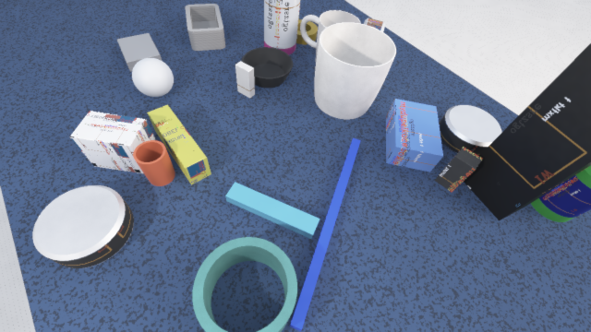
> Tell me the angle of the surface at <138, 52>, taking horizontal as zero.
0 degrees
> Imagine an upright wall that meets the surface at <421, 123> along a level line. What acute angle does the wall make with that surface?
90 degrees
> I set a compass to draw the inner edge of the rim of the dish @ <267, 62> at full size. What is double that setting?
8 cm
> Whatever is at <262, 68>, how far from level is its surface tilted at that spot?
1 degree
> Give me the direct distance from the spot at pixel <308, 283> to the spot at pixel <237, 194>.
13 cm
